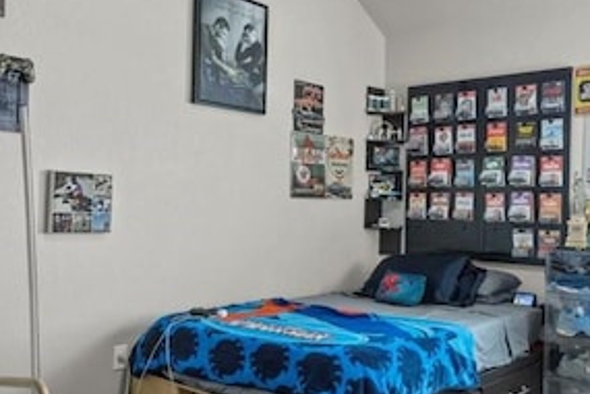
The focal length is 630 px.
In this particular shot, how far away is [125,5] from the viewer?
3429 millimetres

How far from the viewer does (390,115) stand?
16.0 feet

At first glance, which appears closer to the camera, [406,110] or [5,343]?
[5,343]

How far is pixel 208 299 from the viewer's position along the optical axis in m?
3.80

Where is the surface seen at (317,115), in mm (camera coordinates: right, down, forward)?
(174, -577, 4423)

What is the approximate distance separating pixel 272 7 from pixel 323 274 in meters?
1.86

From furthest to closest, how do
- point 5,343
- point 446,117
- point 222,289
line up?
point 446,117 > point 222,289 > point 5,343

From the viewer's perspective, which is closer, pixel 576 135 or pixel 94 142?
pixel 94 142

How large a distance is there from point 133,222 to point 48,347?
2.41 feet

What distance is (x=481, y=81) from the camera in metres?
4.38

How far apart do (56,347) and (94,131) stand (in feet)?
3.53

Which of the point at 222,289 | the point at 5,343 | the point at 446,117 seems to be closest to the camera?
the point at 5,343

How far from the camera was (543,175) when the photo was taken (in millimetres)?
4060

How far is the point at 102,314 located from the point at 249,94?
1.56m

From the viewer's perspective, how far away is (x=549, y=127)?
4036 mm

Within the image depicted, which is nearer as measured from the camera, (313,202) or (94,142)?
(94,142)

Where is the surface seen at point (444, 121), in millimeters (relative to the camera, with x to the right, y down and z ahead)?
(1120, -566, 4593)

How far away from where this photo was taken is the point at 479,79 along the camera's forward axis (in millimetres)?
4397

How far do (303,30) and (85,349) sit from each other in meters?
2.44

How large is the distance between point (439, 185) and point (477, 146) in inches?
16.4

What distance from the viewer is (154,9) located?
3.55 metres

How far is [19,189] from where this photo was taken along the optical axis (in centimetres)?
308

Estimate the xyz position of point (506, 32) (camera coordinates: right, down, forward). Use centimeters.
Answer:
(149, -116, 429)
